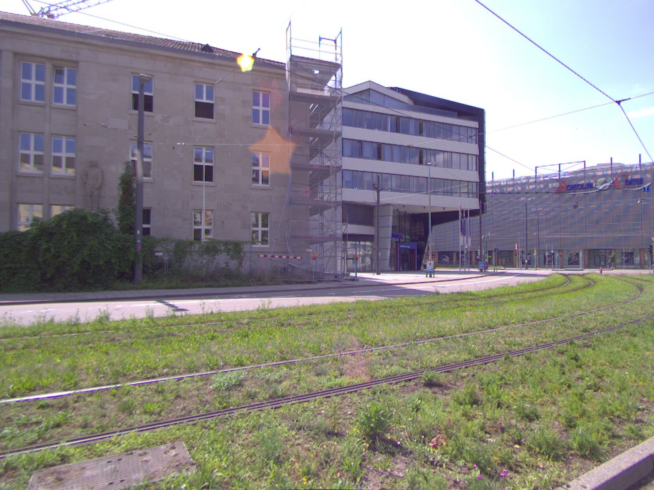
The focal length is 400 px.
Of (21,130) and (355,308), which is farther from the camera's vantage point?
(21,130)

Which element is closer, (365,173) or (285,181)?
(285,181)

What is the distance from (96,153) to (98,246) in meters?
7.24

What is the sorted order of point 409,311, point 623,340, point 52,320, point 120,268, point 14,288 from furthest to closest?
point 120,268
point 14,288
point 409,311
point 52,320
point 623,340

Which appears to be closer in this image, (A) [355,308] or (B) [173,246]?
(A) [355,308]

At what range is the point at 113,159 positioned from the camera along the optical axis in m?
21.4

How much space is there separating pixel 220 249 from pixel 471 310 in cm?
1245

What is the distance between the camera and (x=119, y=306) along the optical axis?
1211 cm

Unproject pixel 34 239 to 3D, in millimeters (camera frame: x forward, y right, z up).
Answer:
(15635, -11336, 222)

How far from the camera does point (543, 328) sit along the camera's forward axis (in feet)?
26.7

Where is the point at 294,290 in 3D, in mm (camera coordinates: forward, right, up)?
(17994, -1476, -1956)

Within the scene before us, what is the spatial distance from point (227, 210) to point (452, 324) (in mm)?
17408

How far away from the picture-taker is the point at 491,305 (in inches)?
476

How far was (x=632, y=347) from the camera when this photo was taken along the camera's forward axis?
5869 mm

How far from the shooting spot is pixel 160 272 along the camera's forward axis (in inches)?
705

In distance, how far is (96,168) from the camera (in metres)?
21.0

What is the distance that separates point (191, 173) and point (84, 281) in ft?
28.2

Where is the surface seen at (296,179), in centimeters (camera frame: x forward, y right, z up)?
(2464, -188, 387)

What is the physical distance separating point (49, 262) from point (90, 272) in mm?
1448

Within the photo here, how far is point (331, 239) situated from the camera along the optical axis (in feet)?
77.0

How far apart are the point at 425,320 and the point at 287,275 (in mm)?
13547

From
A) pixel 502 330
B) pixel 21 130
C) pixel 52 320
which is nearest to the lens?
pixel 502 330

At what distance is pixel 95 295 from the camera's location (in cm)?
1435
